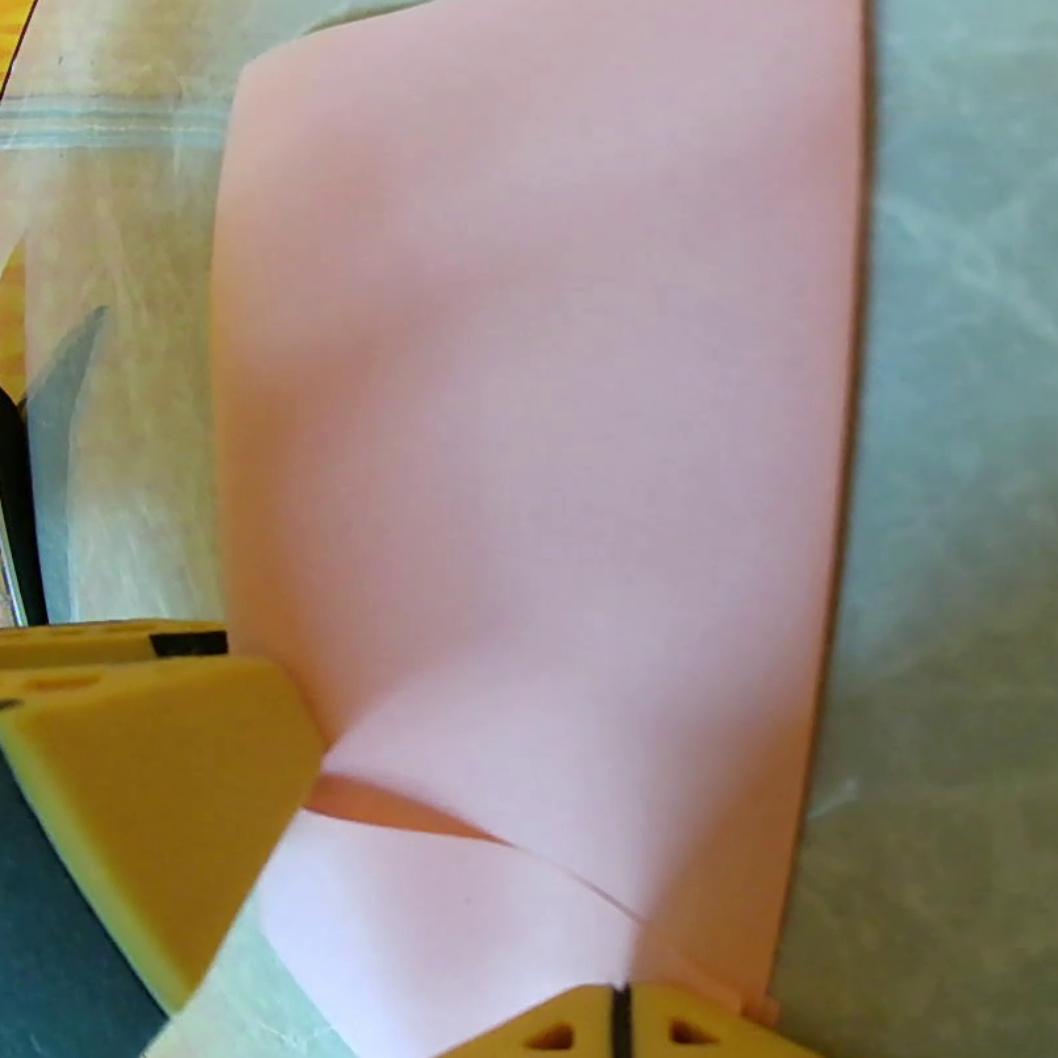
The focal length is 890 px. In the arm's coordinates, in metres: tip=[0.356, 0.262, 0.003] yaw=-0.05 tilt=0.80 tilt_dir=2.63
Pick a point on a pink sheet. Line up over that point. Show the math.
Pink sheet: at (537, 245)
Going straight down, the gripper lands at: (639, 989)
Gap right in the picture ≈ -0.008 m
Gap up in the picture ≈ 0.080 m
Picture right, in the arm's axes = (cos(yaw), sin(yaw)) = (cos(-0.05), sin(-0.05)) = (0.999, -0.050)
Picture up, in the arm's axes = (-sin(yaw), cos(yaw)) = (0.050, 0.999)
Move = gap right · picture right + gap up · picture up = -0.008 · (0.999, -0.050) + 0.080 · (0.050, 0.999) = (-0.004, 0.080) m
Target = tip + move = (0.356, 0.262) + (-0.004, 0.080) = (0.352, 0.342) m
Length of the move = √((-0.004)² + 0.080²) = 0.080 m
Already lined up (within 0.02 m)? 0.080 ≥ 0.02, so no
